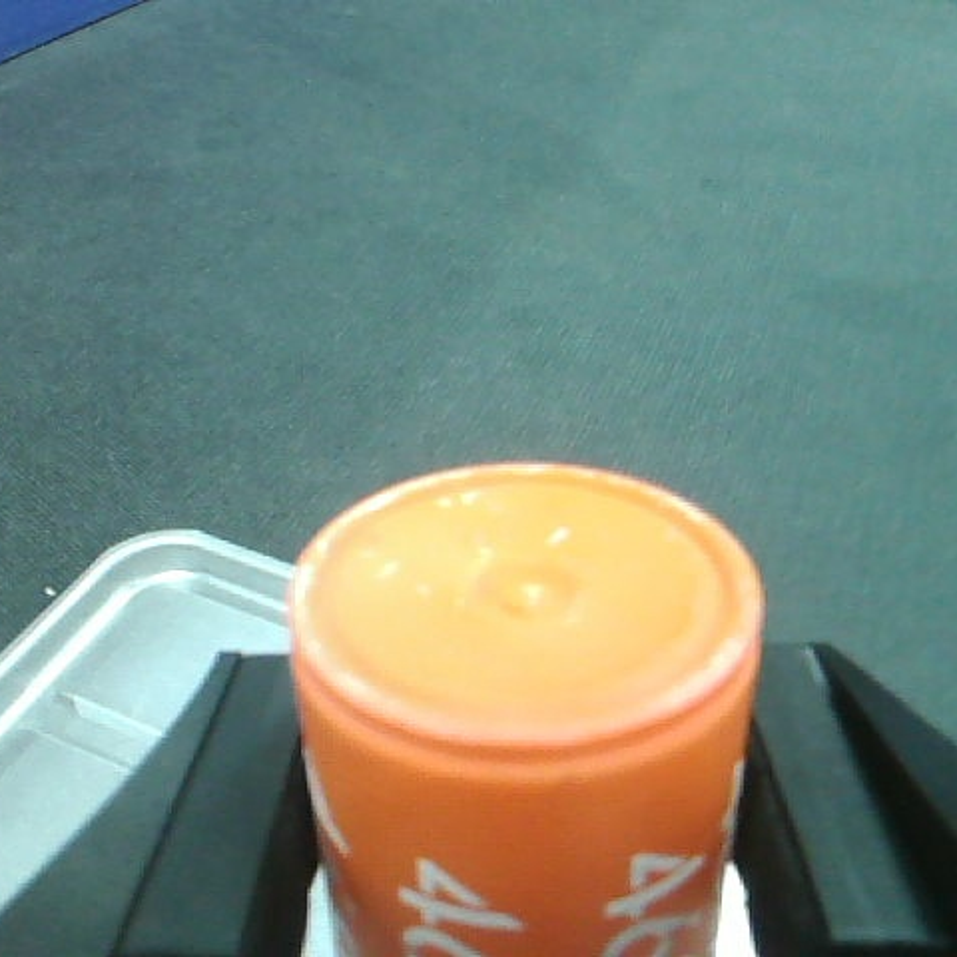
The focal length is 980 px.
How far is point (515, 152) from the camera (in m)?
0.447
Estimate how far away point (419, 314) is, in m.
0.339
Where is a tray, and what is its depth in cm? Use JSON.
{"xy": [40, 738], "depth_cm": 20.3}
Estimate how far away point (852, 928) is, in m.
0.076
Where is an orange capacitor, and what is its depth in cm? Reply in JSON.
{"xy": [527, 656], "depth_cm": 8.2}
